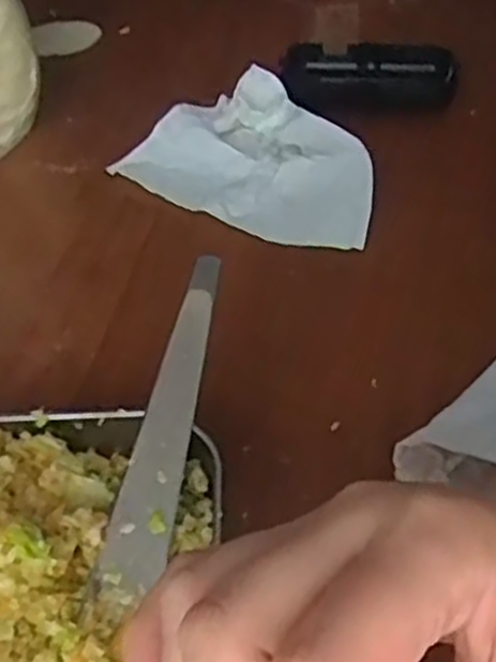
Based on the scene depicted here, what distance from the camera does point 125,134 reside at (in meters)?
0.517

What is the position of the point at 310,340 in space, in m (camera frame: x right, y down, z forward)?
(0.030, 0.004, 0.376)

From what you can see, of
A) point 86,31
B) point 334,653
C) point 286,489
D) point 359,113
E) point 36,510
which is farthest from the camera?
point 86,31

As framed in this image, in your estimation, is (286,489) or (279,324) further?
(279,324)

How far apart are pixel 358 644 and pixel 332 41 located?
557 mm

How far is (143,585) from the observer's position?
25.4 cm

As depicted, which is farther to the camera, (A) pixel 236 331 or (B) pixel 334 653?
(A) pixel 236 331

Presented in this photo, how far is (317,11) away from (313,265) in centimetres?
31.3

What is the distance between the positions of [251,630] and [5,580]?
3.87 inches

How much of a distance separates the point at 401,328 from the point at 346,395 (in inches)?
1.90

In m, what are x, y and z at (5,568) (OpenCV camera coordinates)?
(-0.067, 0.066, 0.240)

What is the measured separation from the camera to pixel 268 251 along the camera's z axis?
1.386 feet

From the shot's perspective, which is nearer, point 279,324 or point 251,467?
point 251,467

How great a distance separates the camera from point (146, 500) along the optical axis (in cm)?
27.1

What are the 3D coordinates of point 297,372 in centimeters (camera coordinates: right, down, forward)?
(2.3, 1.8, 36.3)

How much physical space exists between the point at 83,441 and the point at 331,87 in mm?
325

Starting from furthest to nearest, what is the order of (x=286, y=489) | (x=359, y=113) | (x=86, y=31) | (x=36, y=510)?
(x=86, y=31) > (x=359, y=113) > (x=286, y=489) > (x=36, y=510)

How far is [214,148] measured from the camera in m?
0.476

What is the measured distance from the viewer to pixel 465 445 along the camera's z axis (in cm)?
27.4

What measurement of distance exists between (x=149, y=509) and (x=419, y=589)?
12.4 centimetres

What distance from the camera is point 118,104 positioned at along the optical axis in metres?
0.539

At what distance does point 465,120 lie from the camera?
0.503 metres

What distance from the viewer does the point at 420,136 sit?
500mm
